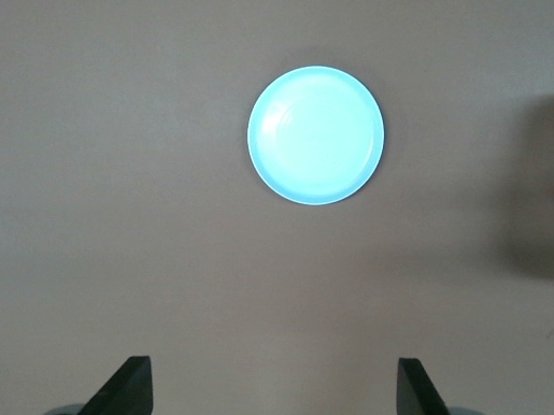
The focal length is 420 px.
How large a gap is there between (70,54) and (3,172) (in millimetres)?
210

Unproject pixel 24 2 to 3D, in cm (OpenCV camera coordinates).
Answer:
(-35.5, -28.8, 61.6)

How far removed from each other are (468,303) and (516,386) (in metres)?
0.15

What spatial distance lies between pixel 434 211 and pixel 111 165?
0.48m

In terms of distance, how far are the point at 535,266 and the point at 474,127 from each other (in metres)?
0.22

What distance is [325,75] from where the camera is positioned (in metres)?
0.56

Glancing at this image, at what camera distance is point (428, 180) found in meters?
0.58

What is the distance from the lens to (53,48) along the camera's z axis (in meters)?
0.62

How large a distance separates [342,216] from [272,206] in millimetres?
102

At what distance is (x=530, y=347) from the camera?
1.933 ft

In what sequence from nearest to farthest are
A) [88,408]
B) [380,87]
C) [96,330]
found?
[88,408] < [380,87] < [96,330]

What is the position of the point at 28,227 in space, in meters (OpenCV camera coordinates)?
(-0.386, 0.032, 0.667)

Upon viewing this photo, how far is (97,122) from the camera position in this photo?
2.059ft

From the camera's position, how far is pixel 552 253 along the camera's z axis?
0.57 m

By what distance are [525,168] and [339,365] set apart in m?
0.40

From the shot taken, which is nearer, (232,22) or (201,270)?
(232,22)

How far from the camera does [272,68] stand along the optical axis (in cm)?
58.3

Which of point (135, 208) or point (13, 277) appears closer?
point (135, 208)

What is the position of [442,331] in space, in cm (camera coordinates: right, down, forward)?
(24.9, 18.6, 60.4)

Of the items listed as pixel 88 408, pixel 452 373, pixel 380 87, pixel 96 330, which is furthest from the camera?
pixel 96 330

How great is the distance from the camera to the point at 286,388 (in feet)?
2.13

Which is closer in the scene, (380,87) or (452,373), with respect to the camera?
(380,87)

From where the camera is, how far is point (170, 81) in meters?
0.60
